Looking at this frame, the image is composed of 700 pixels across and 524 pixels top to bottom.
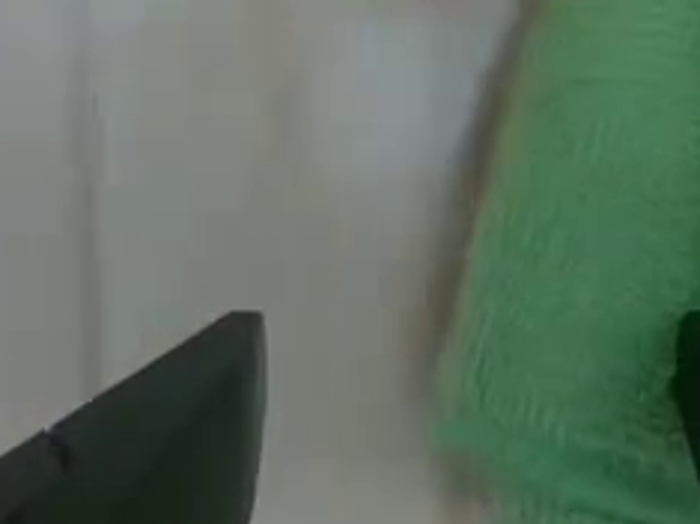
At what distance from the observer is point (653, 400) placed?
4.33 inches

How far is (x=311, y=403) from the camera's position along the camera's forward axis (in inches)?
5.12

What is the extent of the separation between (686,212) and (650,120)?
0.011m

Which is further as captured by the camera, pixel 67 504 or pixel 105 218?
pixel 105 218

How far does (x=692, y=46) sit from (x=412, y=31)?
0.038 metres

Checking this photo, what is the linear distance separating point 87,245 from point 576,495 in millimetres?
69

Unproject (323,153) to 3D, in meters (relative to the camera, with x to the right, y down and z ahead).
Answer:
(-0.004, -0.015, 0.129)

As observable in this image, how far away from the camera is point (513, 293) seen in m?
0.113

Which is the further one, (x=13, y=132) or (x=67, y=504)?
(x=13, y=132)

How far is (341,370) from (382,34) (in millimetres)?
45

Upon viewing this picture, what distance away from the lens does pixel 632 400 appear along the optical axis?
111 millimetres

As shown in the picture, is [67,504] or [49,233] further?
[49,233]

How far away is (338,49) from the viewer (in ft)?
0.420

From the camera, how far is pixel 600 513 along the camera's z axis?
0.377 ft

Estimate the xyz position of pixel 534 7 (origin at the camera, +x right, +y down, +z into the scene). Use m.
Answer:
(0.025, -0.035, 0.128)

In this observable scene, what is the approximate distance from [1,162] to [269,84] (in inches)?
1.43

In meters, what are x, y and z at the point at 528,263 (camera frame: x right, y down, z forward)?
(0.021, 0.000, 0.112)

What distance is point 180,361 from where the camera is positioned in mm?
92

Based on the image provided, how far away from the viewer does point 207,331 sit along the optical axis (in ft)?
0.327

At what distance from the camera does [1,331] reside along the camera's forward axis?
12.8 cm

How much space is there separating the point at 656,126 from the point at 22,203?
0.080 meters
